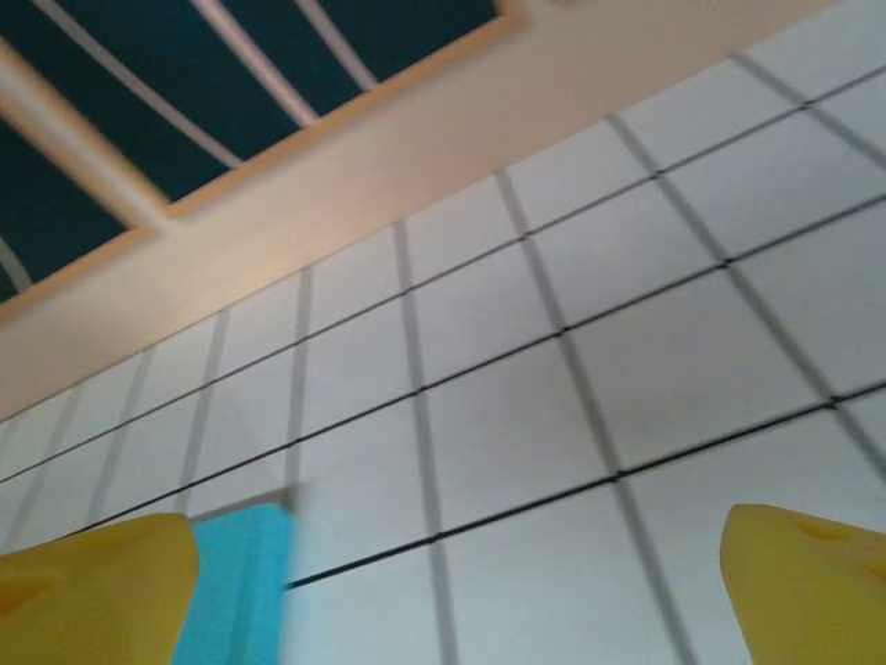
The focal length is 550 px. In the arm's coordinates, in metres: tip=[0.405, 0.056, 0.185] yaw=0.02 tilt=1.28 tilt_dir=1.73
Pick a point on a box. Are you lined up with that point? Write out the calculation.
Box: pixel (242, 582)
Spot straight below the gripper: below the picture
Error right in the picture ≈ -0.192 m
Error up in the picture ≈ 0.072 m
Picture right, in the arm's axes = (cos(yaw), sin(yaw)) = (cos(0.02), sin(0.02)) = (1.000, 0.020)
Picture up, in the arm's axes = (-sin(yaw), cos(yaw)) = (-0.020, 1.000)
Move = error right × picture right + error up × picture up = -0.192 × (1.000, 0.020) + 0.072 × (-0.020, 1.000) = (-0.193, 0.068) m
Goal = tip + move = (0.405, 0.056) + (-0.193, 0.068) = (0.212, 0.124) m
Distance to move = √((-0.193)² + 0.068²) = 0.205 m
Lined up (within 0.02 m)? 0.205 ≥ 0.02, so no
